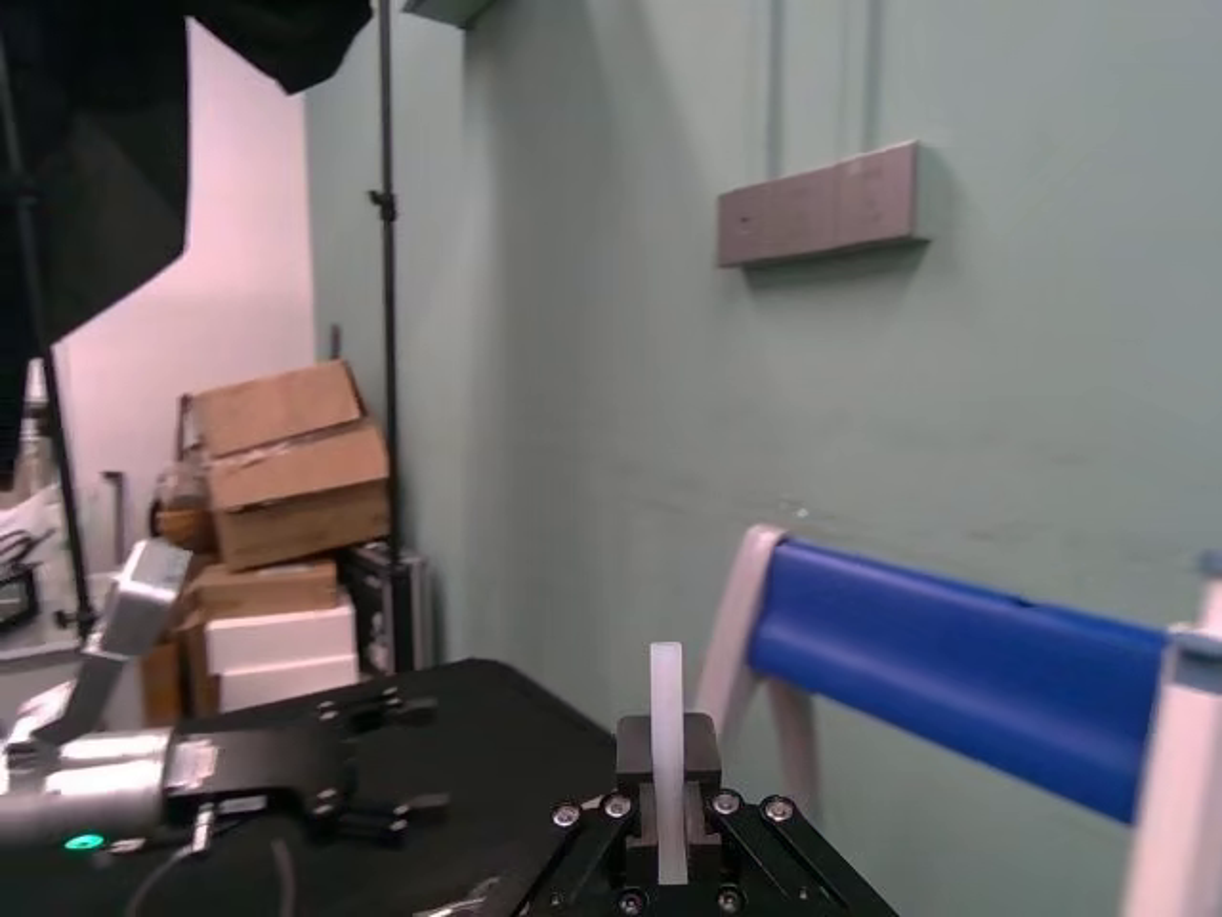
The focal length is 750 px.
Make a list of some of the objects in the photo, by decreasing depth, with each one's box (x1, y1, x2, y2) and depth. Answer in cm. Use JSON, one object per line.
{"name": "cardboard box", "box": [193, 361, 390, 571], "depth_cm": 176.8}
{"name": "white box", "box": [206, 600, 355, 674], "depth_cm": 170.2}
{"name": "cardboard box", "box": [193, 560, 340, 621], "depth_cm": 168.1}
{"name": "white box", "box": [218, 653, 359, 713], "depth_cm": 165.9}
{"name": "black softbox light", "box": [0, 0, 370, 485], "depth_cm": 111.5}
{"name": "grey wall socket box", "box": [718, 141, 928, 267], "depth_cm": 72.7}
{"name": "blue folding chair", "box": [695, 525, 1222, 917], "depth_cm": 28.4}

